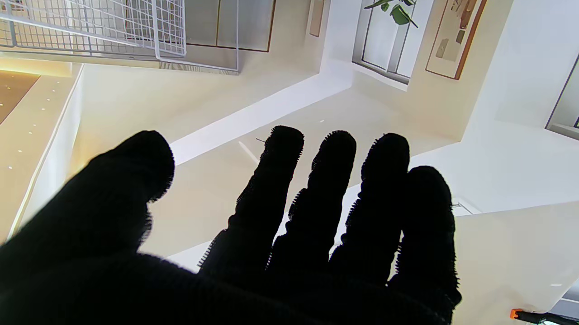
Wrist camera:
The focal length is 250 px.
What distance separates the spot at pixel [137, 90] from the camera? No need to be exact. About 58 cm
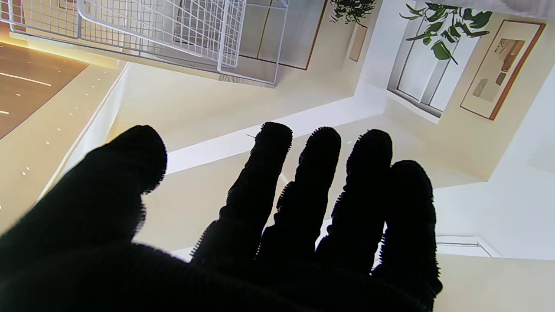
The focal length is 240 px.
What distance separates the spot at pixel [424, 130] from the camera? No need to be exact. About 48 cm
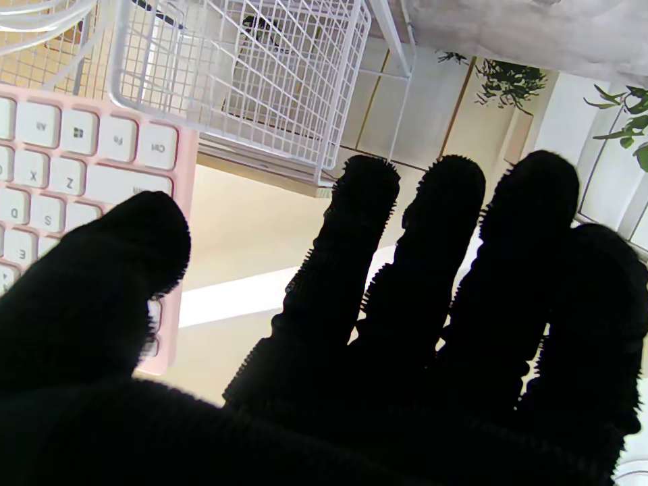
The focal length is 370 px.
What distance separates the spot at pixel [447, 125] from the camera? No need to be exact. About 48 cm
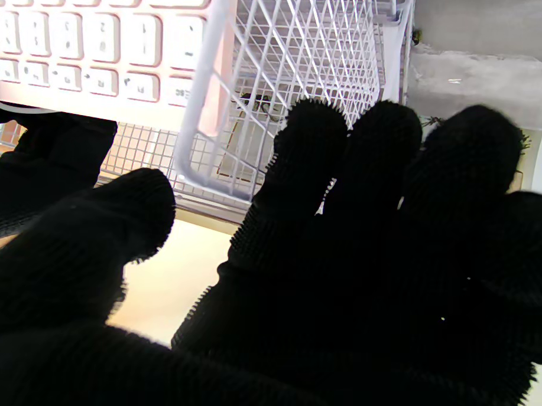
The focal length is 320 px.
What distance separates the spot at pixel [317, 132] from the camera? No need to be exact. About 9 cm
